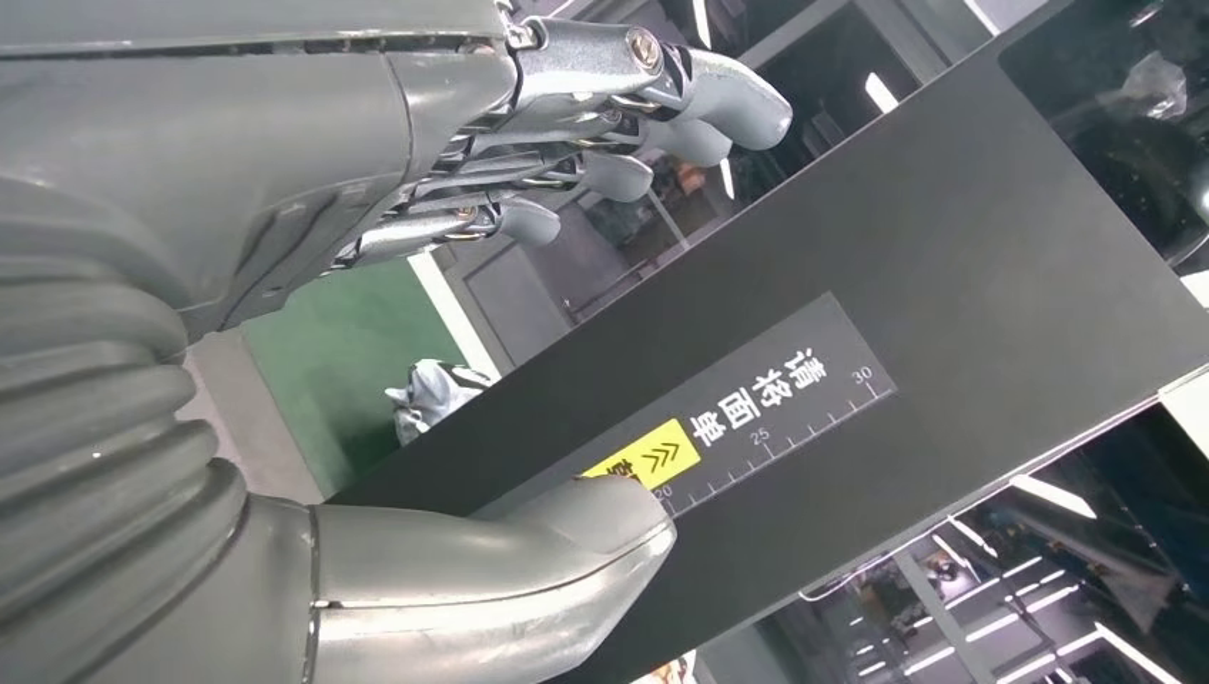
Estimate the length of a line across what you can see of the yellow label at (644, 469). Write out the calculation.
Real size ≈ 2.2 cm
Edge pixels: (630, 445), (655, 486)
Apparent size = √((655 − 630)² + (486 − 445)²) = 48 px
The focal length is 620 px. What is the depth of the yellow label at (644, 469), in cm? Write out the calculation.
Distance from the camera = focal length × real size ÷ apparent size = 620 × 2.2 ÷ 48 = 28.4 cm
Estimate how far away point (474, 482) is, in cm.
30.7
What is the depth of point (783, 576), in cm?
26.7
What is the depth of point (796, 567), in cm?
26.5
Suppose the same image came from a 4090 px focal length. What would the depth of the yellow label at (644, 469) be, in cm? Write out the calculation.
Distance from the camera = focal length × real size ÷ apparent size = 4090 × 2.2 ÷ 48 = 187.5 cm
